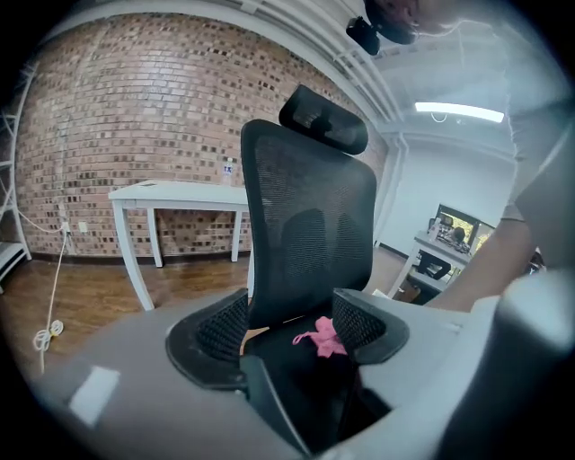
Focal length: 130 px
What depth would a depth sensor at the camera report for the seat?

10.8 inches

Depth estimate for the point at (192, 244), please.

41.5 inches

